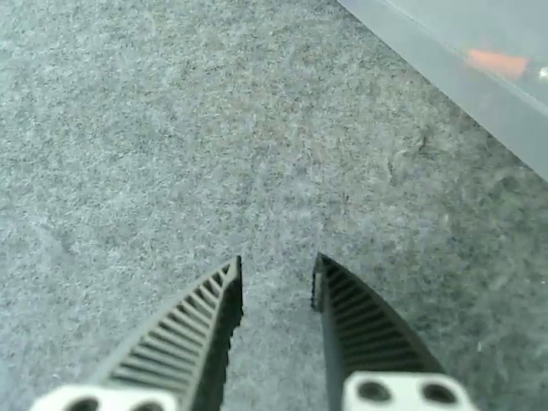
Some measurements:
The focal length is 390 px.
Q1. Distance between pixel (473, 308) and pixel (121, 312) please
Use millimetres. Digits only.
A1. 156

Q2. Depth estimate for pixel (151, 18), please. Use millimetres. Digits only.
A2. 244

Q3. what's the real distance pixel (385, 250) to pixel (164, 237)
Use millimetres. Digits only.
A3. 106

Q4. Looking at this photo, is pixel (115, 141) farther from the camera than pixel (448, 246)?
A4. yes

Q5. the depth at pixel (385, 250)? Use millimetres. Digits only.
A5. 172

Q6. whats closer to the camera pixel (121, 312) or pixel (473, 308)
A6. pixel (473, 308)

